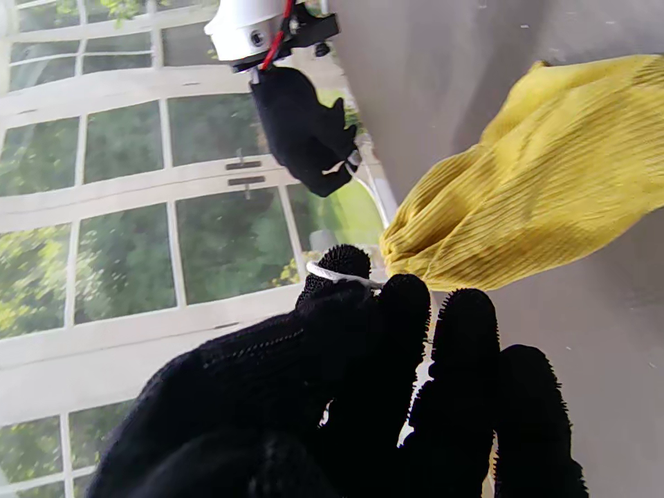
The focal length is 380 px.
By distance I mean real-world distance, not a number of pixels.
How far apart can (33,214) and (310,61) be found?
623 millimetres

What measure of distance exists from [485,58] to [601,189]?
211mm

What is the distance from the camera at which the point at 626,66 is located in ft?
0.72

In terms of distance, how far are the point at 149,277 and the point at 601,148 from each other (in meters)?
0.57

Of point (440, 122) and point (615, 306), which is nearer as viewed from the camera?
point (615, 306)

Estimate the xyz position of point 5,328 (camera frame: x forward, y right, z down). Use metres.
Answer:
(0.518, -0.476, 0.115)

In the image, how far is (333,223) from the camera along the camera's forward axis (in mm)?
682

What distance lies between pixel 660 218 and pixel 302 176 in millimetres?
302

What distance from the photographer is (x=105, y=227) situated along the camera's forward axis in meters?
0.61

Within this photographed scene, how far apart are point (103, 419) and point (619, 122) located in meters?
0.61

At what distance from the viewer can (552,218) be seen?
0.766ft

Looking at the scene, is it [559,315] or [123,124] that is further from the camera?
[123,124]

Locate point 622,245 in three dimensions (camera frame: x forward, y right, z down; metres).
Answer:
(0.267, 0.197, -0.002)

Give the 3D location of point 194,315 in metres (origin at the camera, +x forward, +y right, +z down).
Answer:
(0.559, -0.209, 0.102)

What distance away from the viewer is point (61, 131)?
0.70 m

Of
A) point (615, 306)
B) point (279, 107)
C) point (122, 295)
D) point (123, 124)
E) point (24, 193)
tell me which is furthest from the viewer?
point (123, 124)

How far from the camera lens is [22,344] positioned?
20.04 inches

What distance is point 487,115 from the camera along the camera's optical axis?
38.9 cm

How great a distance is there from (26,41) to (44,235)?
54.5 centimetres

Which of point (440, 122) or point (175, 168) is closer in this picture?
point (440, 122)

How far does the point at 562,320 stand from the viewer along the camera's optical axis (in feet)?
1.12

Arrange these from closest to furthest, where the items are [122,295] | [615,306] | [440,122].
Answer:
[615,306] → [440,122] → [122,295]

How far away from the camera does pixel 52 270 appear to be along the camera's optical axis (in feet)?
1.85
